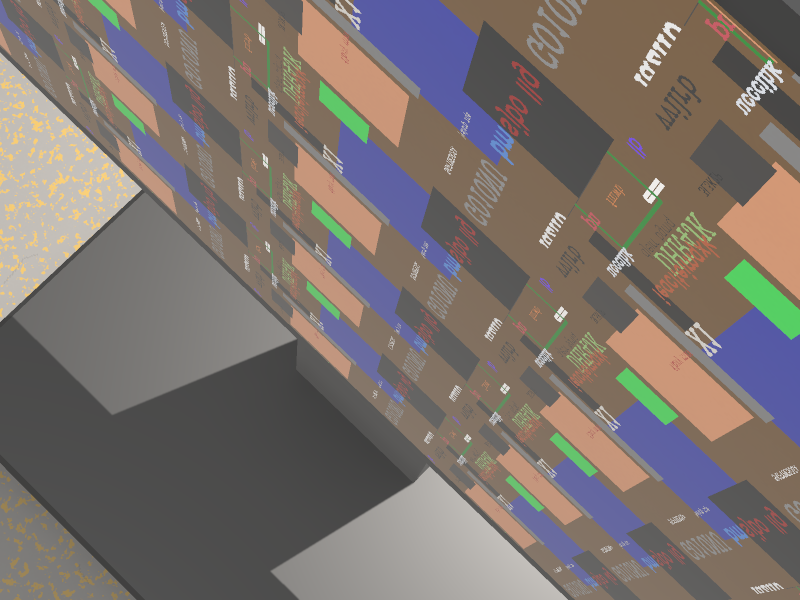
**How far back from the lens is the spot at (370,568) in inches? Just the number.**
21.3

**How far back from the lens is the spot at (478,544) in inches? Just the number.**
21.5

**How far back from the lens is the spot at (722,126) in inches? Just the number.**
6.3

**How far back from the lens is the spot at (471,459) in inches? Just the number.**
15.2

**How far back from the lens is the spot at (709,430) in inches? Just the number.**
9.3

